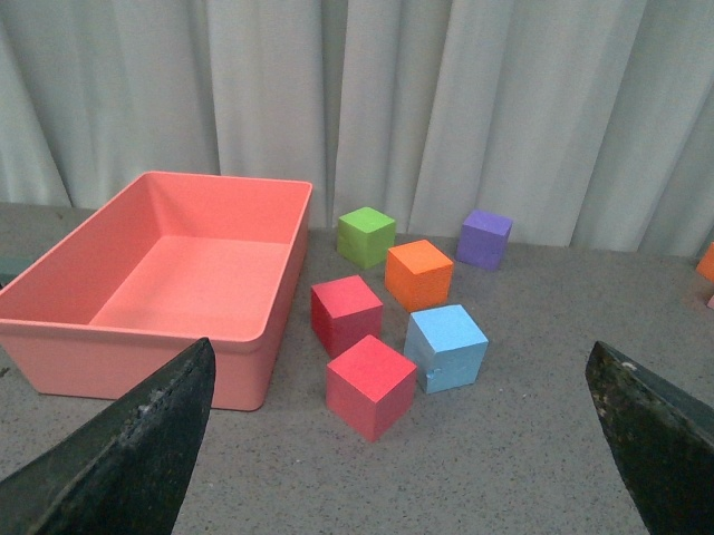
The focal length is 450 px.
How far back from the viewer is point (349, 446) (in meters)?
0.39

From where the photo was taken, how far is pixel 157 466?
2.99 inches

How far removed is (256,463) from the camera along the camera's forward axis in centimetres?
37.6

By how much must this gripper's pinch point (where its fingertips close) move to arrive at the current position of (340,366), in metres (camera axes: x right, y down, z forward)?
(-0.024, 0.063, 0.294)

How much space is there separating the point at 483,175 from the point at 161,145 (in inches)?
19.36

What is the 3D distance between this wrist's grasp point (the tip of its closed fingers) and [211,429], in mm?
353

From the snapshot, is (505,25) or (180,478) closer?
(180,478)

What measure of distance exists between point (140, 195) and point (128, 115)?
15.6 cm

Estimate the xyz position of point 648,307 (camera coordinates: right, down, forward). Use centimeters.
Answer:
(39.9, 4.5, 60.3)

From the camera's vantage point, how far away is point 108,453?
0.07 meters

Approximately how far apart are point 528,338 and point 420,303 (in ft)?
0.44

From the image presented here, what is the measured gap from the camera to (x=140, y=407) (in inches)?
2.92

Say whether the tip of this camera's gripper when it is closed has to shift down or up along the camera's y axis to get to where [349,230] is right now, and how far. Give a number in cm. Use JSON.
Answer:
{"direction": "up", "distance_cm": 8.1}

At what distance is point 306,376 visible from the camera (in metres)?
0.46

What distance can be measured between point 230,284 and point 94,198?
0.36m

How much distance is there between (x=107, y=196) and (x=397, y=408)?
0.62 m

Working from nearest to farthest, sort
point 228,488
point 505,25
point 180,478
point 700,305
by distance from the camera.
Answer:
point 180,478 → point 228,488 → point 505,25 → point 700,305

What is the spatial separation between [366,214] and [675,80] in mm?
447

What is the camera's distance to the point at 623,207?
0.69 metres

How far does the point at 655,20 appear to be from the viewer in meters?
0.56

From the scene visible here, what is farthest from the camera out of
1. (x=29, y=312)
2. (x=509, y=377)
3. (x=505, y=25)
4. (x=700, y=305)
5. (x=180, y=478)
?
(x=700, y=305)

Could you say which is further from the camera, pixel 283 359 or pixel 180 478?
pixel 283 359

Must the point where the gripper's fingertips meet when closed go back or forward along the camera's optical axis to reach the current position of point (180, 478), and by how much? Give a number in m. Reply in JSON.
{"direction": "back", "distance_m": 0.018}

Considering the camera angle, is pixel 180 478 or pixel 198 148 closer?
pixel 180 478

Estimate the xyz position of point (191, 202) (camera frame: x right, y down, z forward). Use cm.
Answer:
(-24.2, -10.5, 65.2)

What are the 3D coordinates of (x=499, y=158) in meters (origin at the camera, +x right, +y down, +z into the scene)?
(0.213, -0.172, 0.663)

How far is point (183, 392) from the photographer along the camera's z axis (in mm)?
83
